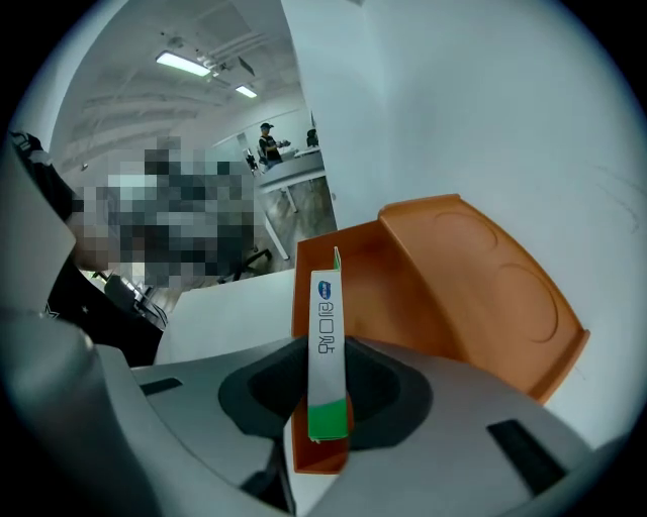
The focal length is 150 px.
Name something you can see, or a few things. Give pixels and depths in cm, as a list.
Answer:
- open orange box (456, 283): 11.2 cm

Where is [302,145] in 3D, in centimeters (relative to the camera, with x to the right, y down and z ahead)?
(-73.5, -401.5, 469.1)

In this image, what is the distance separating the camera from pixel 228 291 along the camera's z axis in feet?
0.92

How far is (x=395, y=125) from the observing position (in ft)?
1.01

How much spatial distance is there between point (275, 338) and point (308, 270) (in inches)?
4.37

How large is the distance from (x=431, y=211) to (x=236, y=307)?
0.36 meters

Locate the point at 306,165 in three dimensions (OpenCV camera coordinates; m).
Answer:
(-0.150, -0.843, 1.246)

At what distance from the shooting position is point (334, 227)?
77.20 inches

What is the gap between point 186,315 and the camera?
25.3 centimetres

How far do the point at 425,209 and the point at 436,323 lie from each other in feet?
0.51

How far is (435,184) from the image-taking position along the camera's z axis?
0.817 feet

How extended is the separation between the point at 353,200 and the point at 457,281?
1.574 feet

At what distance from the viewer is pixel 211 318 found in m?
0.24

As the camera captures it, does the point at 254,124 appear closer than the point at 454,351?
No

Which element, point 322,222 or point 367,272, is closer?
point 367,272

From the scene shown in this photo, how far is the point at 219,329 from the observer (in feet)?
0.72

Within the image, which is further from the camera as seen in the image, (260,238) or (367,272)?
(260,238)

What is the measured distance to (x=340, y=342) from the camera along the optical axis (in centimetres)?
9.5
